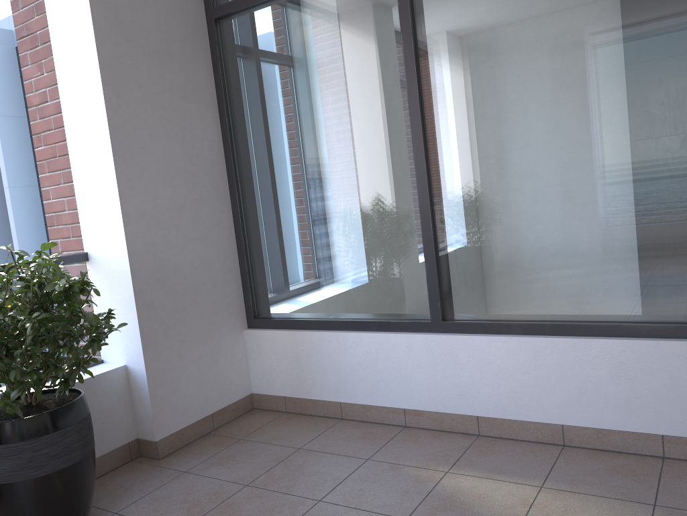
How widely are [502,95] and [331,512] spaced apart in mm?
1924

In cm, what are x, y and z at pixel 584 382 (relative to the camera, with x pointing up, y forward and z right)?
(-55, 261, 106)

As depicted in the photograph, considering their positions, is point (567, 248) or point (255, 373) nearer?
point (567, 248)

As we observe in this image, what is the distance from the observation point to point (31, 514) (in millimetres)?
2267

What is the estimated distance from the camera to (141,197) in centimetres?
306

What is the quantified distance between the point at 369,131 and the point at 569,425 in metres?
1.70

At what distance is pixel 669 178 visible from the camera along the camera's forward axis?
7.80ft

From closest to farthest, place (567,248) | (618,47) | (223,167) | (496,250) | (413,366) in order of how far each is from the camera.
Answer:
(618,47) < (567,248) < (496,250) < (413,366) < (223,167)

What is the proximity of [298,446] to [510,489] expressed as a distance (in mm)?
1121

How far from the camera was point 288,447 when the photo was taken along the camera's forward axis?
3.05m

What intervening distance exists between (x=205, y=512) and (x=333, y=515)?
56 centimetres

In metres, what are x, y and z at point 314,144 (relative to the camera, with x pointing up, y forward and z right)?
(0.62, 3.26, -0.16)

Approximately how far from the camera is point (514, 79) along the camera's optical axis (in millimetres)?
2642

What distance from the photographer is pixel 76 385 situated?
2.87m

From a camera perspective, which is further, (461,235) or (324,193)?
(324,193)

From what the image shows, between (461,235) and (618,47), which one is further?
(461,235)

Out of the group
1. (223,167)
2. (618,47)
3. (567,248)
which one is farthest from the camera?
(223,167)

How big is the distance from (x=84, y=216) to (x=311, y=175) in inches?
48.0

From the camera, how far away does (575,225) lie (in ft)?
8.51

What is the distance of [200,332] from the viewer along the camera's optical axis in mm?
3357

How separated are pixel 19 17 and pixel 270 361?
7.65 feet

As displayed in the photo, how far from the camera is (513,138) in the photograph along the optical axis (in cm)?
268

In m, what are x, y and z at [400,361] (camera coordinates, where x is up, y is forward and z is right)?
(-0.53, 3.09, 0.30)
